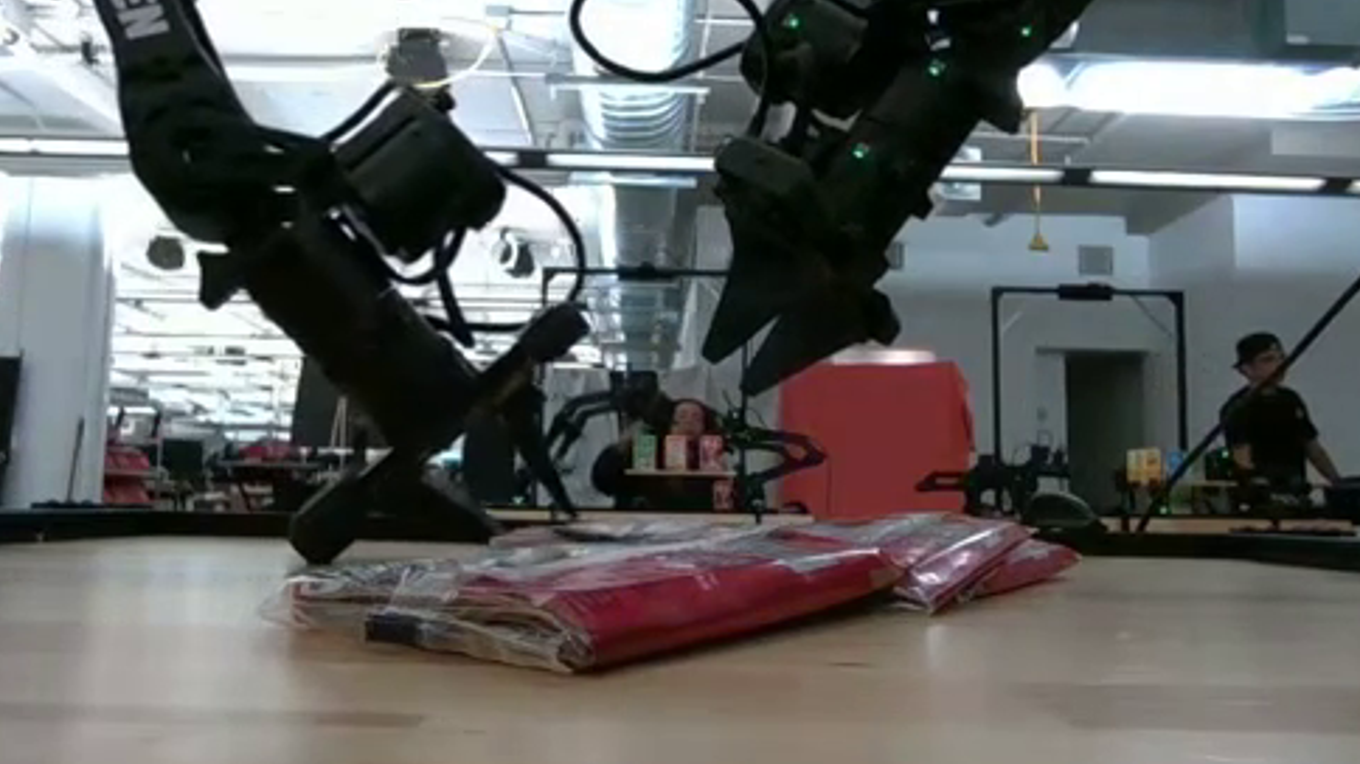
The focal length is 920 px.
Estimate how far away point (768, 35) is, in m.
0.520
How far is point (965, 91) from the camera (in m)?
0.485
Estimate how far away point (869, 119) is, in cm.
49.2
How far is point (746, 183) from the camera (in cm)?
43.4
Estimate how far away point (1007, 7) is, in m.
0.469
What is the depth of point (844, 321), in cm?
53.1
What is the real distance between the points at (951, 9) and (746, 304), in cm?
19.1
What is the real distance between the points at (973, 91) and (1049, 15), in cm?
5.7
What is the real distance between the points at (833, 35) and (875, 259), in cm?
12.6
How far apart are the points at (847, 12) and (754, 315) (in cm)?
18.7
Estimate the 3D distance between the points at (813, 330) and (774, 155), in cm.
13.2
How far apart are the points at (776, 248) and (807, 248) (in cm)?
1.6
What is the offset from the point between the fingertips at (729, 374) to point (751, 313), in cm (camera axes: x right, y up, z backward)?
0.9, 3.0, 4.2
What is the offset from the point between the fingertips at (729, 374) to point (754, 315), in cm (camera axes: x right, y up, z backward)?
1.0, 2.9, 4.3
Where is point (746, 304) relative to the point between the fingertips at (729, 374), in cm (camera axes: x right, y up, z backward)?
0.6, 3.5, 4.0
